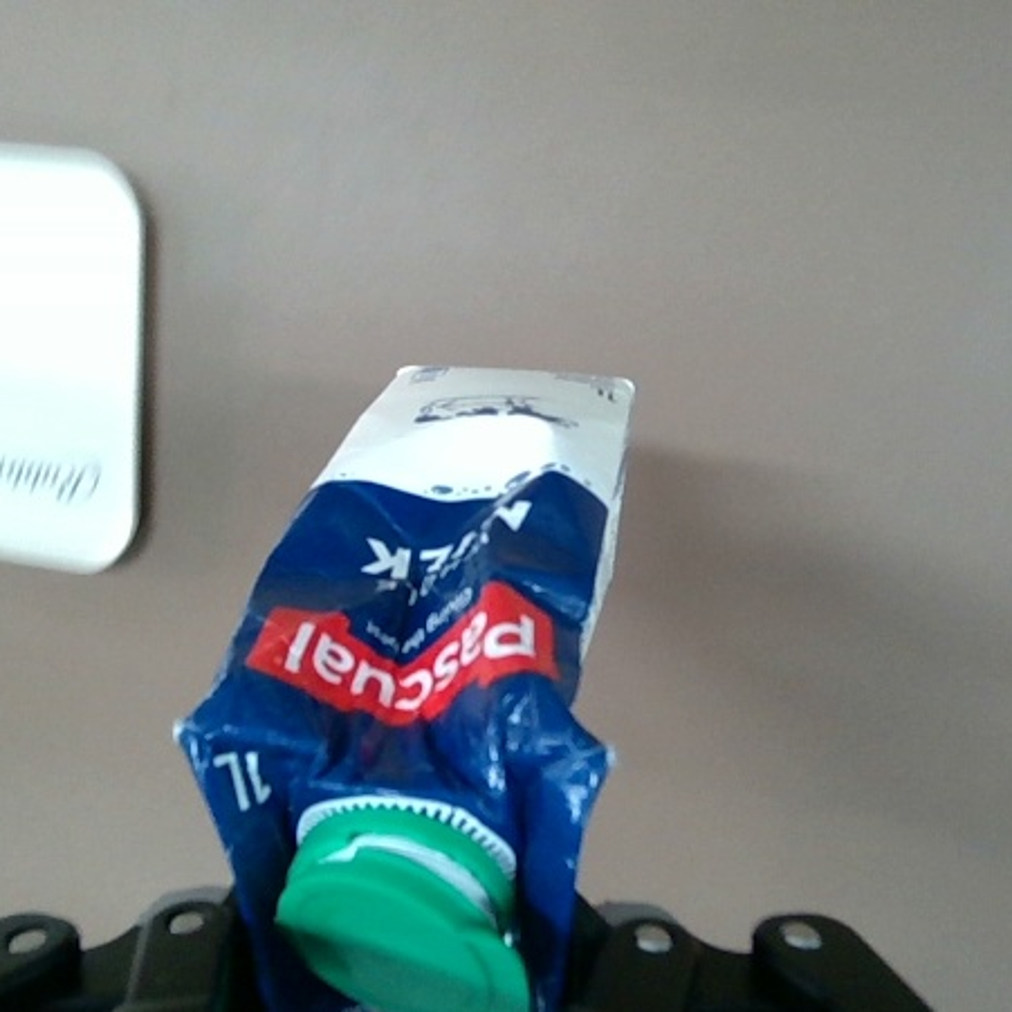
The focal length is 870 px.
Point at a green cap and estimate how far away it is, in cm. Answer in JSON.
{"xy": [400, 916], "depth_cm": 10.7}
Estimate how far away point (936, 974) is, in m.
0.47
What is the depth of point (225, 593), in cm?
49.7
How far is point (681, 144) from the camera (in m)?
0.40
